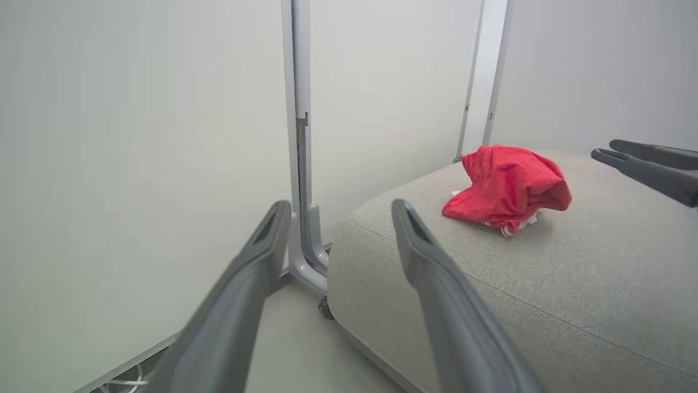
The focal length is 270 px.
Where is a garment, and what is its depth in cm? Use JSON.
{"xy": [507, 185], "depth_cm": 37.0}
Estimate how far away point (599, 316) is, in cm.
27.3
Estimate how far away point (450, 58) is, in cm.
115.5
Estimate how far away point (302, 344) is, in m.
0.623
